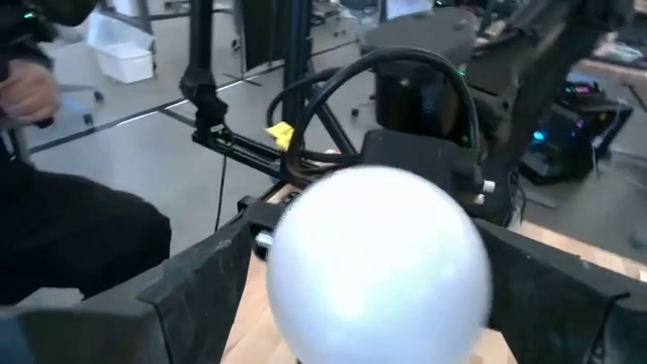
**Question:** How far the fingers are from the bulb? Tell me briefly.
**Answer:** About 2.4cm.

